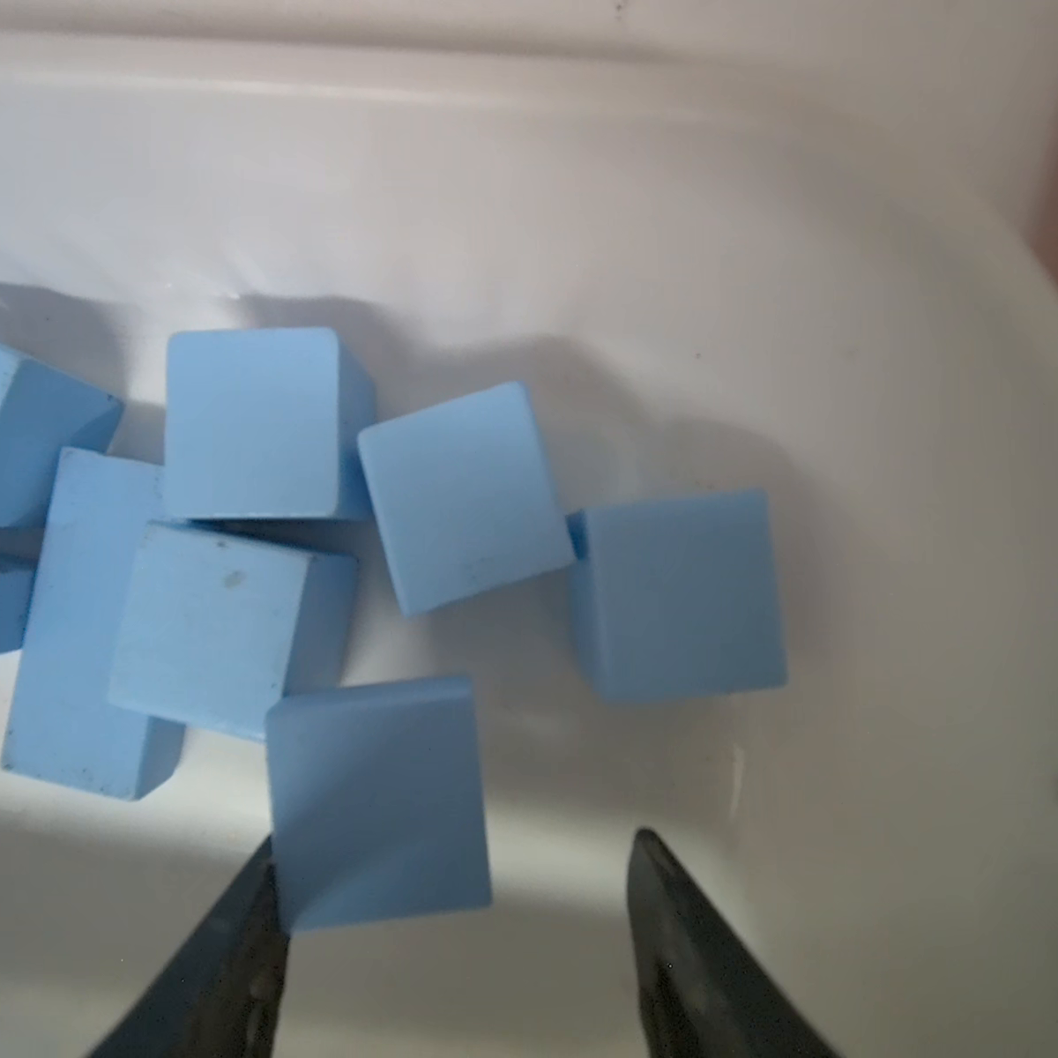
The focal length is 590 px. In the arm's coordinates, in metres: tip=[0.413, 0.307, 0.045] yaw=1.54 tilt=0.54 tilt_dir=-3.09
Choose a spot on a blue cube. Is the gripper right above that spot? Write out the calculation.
Blue cube: pixel (458, 465)
Spot straight below the gripper: (464, 863)
Offset right in the picture ≈ -0.001 m
Offset up in the picture ≈ 0.060 m
Picture right, in the arm's axes = (cos(yaw), sin(yaw)) = (cos(1.54), sin(1.54)) = (0.031, 1.000)
Picture up, in the arm's axes = (-sin(yaw), cos(yaw)) = (-1.000, 0.031)
Move = offset right · picture right + offset up · picture up = -0.001 · (0.031, 1.000) + 0.060 · (-1.000, 0.031) = (-0.060, 0.001) m
New position = tip + move = (0.413, 0.307) + (-0.060, 0.001) = (0.353, 0.308) m
Length of the move = √((-0.060)² + 0.001²) = 0.060 m
Lined up (within 0.02 m)? 0.060 ≥ 0.02, so no
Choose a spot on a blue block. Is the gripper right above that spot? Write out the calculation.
Blue block: pixel (381, 850)
Spot straight below the gripper: (464, 863)
Offset right in the picture ≈ -0.010 m
Offset up in the picture ≈ 0.009 m
Picture right, in the arm's axes = (cos(yaw), sin(yaw)) = (cos(1.54), sin(1.54)) = (0.031, 1.000)
Picture up, in the arm's axes = (-sin(yaw), cos(yaw)) = (-1.000, 0.031)
Move = offset right · picture right + offset up · picture up = -0.010 · (0.031, 1.000) + 0.009 · (-1.000, 0.031) = (-0.009, -0.010) m
New position = tip + move = (0.413, 0.307) + (-0.009, -0.010) = (0.404, 0.297) m
Length of the move = √((-0.009)² + (-0.010)²) = 0.013 m
Lined up (within 0.02 m)? 0.013 < 0.02, so yes
